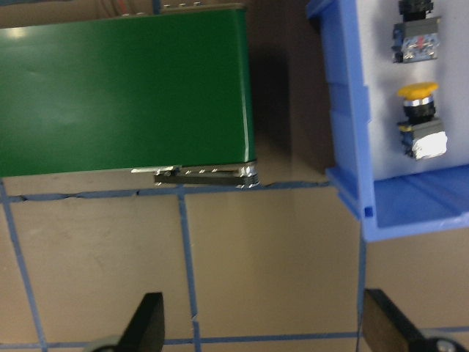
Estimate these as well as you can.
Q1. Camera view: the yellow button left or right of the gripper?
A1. Right

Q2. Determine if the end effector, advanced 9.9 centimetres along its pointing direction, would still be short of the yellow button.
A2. Yes

